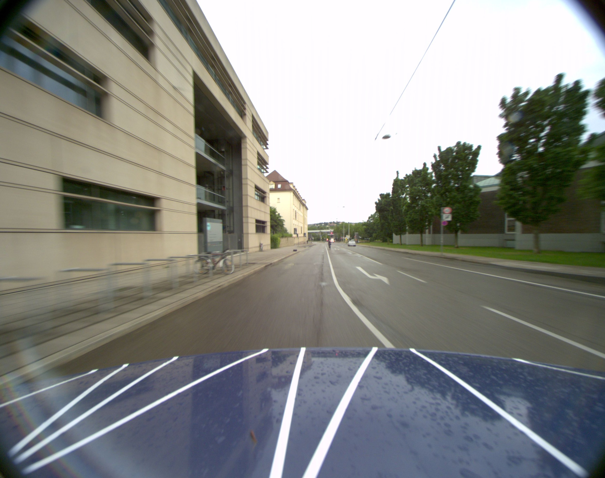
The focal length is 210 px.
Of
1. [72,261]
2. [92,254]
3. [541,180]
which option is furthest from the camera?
[541,180]

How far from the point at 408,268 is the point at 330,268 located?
4.43 m

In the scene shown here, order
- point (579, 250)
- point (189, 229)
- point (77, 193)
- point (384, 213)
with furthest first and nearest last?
point (384, 213) → point (579, 250) → point (189, 229) → point (77, 193)

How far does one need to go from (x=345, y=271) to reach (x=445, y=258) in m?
12.7

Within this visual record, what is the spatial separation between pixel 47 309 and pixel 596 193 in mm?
22856

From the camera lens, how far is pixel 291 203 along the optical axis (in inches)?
2591

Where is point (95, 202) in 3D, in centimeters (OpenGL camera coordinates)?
(-757, 142, -774)

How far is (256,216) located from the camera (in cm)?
2566

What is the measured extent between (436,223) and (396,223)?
7.55m

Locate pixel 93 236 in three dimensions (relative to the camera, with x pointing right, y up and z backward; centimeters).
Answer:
(-788, 17, -794)

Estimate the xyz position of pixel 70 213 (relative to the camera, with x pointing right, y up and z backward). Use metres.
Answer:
(-10.04, 1.20, -9.15)

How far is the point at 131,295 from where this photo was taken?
20.1 feet

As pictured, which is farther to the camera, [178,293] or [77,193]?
[77,193]

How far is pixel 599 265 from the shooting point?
11.3 m

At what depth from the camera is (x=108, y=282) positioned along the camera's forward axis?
7853mm

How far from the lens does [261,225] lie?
2885cm

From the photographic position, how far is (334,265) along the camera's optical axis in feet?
43.1

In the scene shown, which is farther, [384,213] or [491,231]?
[384,213]

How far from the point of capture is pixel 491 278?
29.4ft

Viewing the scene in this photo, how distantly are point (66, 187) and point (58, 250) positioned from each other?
3268 millimetres

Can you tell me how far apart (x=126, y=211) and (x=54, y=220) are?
10.2 ft

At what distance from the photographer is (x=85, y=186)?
768 centimetres

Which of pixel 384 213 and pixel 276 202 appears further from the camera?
pixel 276 202
